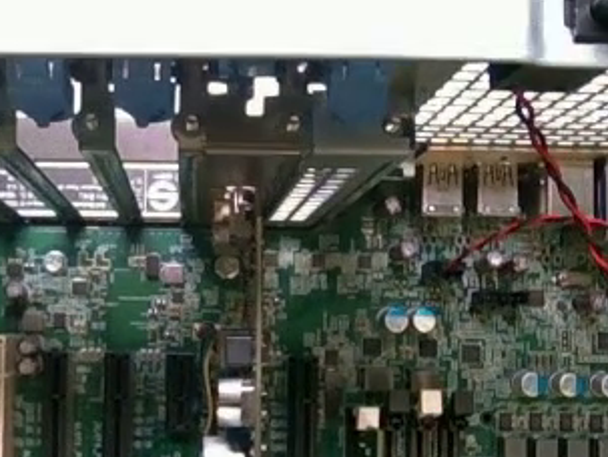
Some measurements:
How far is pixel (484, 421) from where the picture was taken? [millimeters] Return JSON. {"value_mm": 273}
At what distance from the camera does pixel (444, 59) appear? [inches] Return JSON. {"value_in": 5.0}
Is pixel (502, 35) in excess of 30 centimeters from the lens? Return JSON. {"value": false}
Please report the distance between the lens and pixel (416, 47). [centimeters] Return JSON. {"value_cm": 12.6}
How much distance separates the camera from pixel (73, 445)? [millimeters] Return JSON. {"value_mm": 251}
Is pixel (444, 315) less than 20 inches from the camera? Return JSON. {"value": true}
